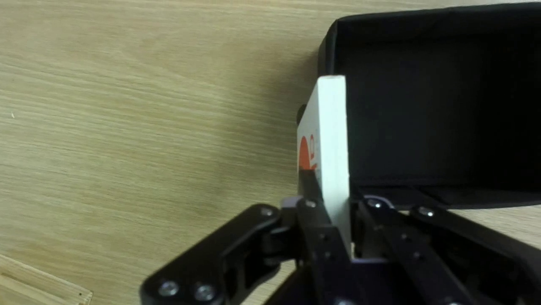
(1) Relative to the camera, is pixel (x=339, y=136) nearer than pixel (x=192, y=284)?
Solution: Nope
(2) Estimate the camera's range to pixel (x=509, y=276). I need it in centimeters.
Solution: Roughly 9.5 cm from the viewpoint.
(3) distance from camera to pixel (x=280, y=240), in centimeters?
Solution: The depth is 12.0 cm.
(4) What's the camera's distance to pixel (x=432, y=223), in centimeters?
Solution: Around 11.4 cm.
